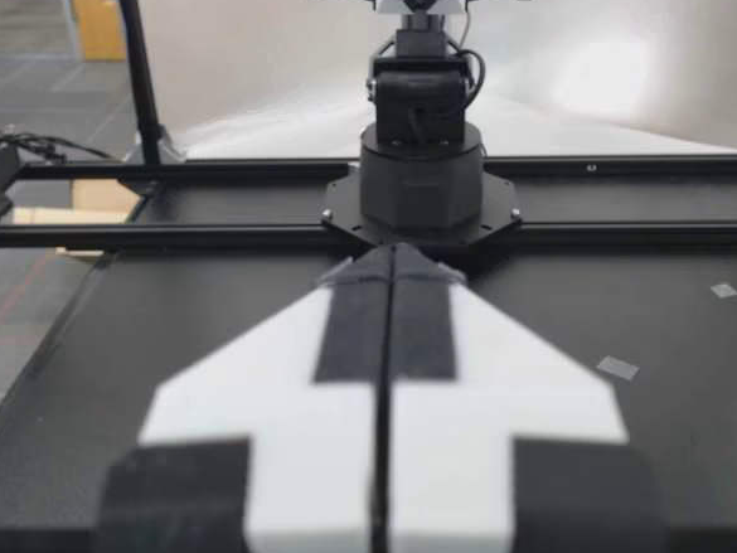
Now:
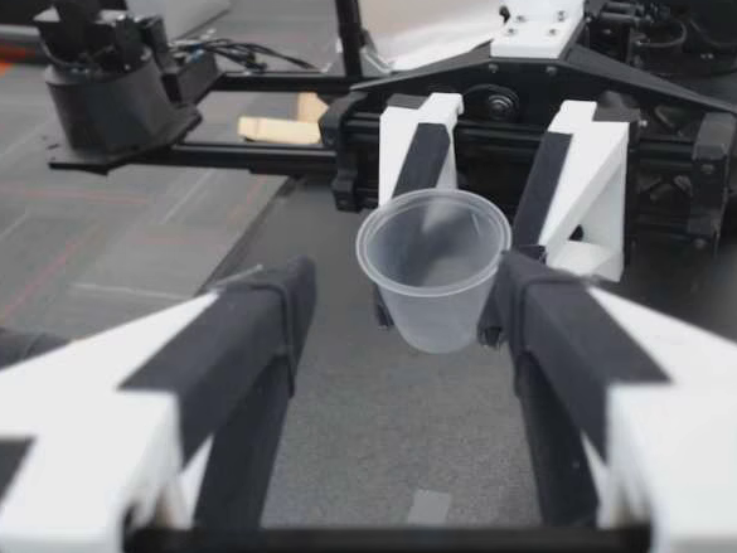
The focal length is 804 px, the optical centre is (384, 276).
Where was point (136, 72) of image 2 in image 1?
out of view
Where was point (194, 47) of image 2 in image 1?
out of view
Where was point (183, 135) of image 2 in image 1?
out of view
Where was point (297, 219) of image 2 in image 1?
[121, 286]
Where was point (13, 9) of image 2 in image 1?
out of view
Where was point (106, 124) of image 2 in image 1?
out of view
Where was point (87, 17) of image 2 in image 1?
out of view
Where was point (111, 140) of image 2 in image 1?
out of view
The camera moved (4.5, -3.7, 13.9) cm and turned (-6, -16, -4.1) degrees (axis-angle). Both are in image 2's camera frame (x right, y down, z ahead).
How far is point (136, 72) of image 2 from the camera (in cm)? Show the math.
In image 1: out of view, so can't triangulate
Estimated depth: about 76.5 cm
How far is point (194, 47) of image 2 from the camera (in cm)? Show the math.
In image 1: out of view, so can't triangulate
Estimated depth: about 91.4 cm
